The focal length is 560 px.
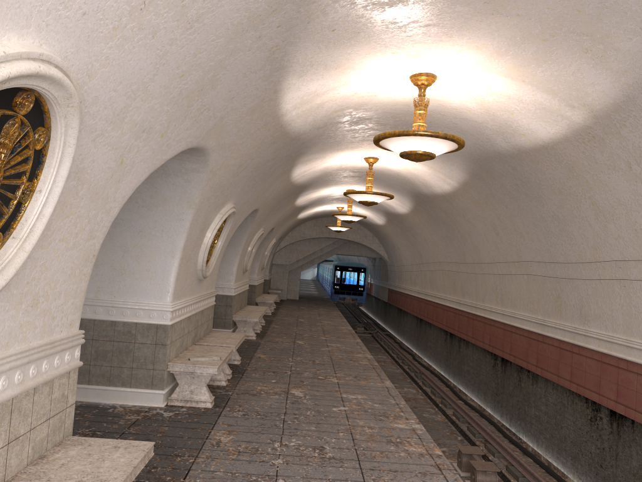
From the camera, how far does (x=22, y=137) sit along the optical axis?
2809mm

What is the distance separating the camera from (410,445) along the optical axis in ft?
19.3

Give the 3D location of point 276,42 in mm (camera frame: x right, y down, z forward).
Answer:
(-346, -1532, 4292)

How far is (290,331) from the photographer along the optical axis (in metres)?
14.7

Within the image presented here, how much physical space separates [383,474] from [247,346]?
7.04 metres

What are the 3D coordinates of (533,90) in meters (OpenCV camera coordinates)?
(2.22, -1.57, 5.80)

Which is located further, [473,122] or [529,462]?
[529,462]

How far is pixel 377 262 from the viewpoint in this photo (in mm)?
31086

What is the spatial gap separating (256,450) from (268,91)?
3440 millimetres

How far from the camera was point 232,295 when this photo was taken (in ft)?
41.5

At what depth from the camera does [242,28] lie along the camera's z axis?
3.75m

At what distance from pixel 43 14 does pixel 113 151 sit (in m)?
1.40

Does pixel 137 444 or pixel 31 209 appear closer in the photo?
pixel 31 209

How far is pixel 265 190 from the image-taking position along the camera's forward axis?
1020 centimetres

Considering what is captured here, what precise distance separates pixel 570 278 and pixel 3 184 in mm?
7474

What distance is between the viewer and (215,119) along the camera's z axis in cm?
492

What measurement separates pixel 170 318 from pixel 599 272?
5.55 meters

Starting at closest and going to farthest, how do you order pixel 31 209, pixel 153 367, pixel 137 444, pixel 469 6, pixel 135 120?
1. pixel 31 209
2. pixel 135 120
3. pixel 137 444
4. pixel 469 6
5. pixel 153 367

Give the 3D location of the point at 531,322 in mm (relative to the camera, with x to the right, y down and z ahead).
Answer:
(3660, 1419, 9646)

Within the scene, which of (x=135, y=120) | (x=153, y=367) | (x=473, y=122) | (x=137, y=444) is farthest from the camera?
(x=473, y=122)

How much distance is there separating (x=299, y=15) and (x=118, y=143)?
63.3 inches

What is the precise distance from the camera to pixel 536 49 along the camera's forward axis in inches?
198

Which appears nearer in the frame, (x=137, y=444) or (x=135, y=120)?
(x=135, y=120)
